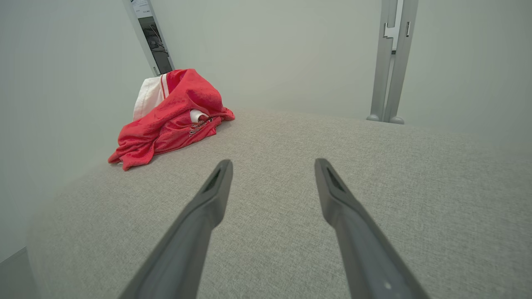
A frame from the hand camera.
Please work out how wide the garment @ column 174, row 121 is. Use m.
0.207 m.
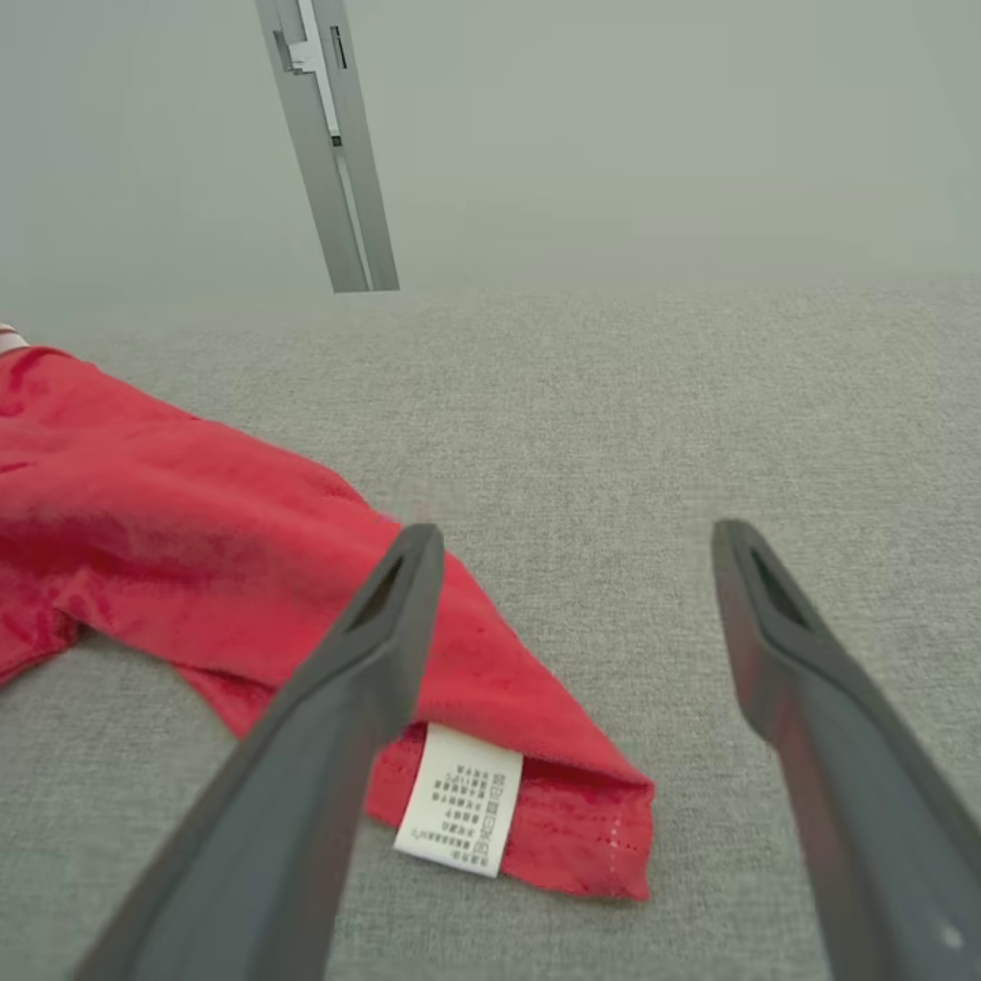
Please work out how wide the label is. Use m.
0.025 m.
